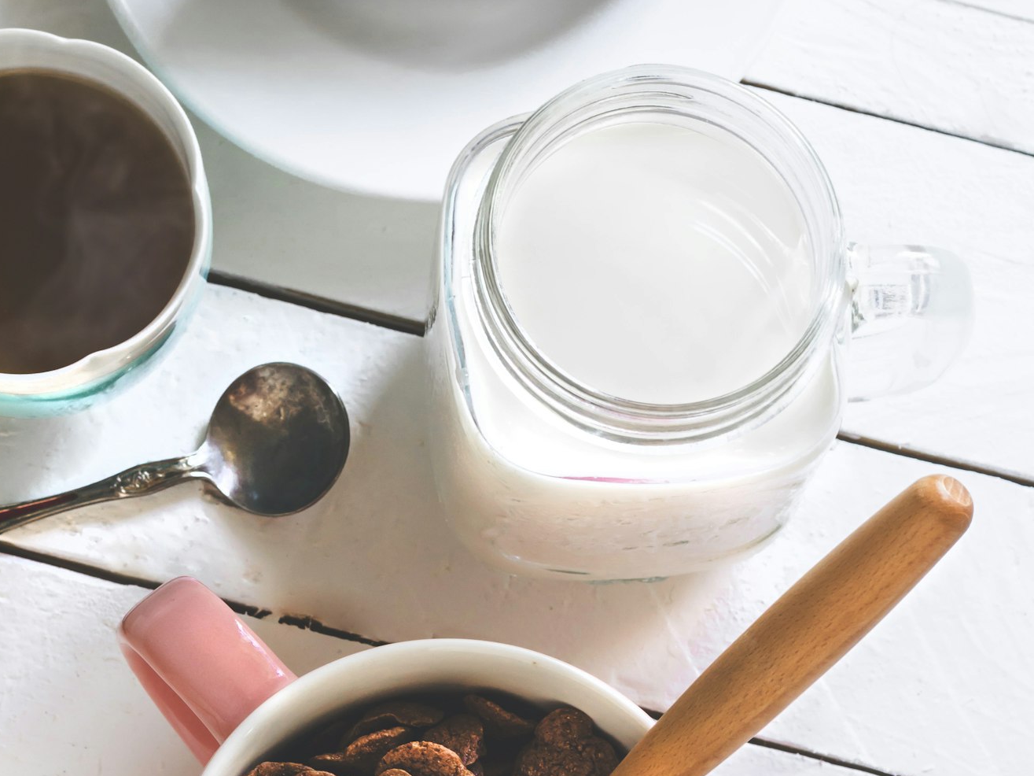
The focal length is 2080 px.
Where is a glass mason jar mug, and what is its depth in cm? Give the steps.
Location: (657, 328)
Edges: (446, 510), (827, 181)
Apparent size = √((827 − 446)² + (510 − 181)²) = 503 px
Real size ≈ 10.0 cm
Depth = focal length × real size / apparent size = 2080 × 10.0 / 503 = 41.4 cm
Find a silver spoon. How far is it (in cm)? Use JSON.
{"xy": [235, 460], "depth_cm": 46.5}
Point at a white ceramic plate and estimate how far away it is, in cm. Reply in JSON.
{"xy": [436, 31], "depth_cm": 48.0}
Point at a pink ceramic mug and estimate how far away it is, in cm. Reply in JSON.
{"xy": [269, 721], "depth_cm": 39.8}
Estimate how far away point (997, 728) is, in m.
0.48
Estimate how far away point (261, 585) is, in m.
0.47
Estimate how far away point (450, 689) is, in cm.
41.3
